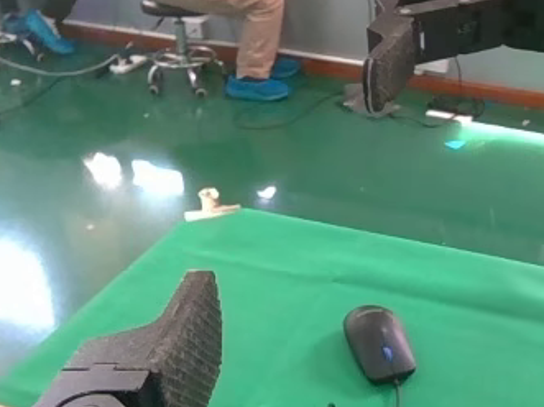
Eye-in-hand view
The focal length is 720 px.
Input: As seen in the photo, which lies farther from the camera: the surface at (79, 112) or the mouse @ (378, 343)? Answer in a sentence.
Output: Between the surface at (79, 112) and the mouse @ (378, 343), the object deeper in the scene is the surface at (79, 112).
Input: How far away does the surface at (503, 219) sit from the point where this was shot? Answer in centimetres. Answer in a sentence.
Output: The surface at (503, 219) appears at a camera distance of 240.6 centimetres.
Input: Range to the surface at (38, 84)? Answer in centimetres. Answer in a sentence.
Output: The estimated depth of the surface at (38, 84) from the camera is 386.1 centimetres.
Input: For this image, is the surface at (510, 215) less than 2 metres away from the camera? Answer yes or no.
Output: No.
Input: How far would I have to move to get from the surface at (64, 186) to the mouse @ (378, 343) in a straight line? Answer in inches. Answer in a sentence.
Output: Taking depth into account, the surface at (64, 186) and the mouse @ (378, 343) are 93.1 inches apart.
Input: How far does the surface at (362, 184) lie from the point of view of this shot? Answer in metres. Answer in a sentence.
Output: The surface at (362, 184) sits 2.717 metres from the camera.
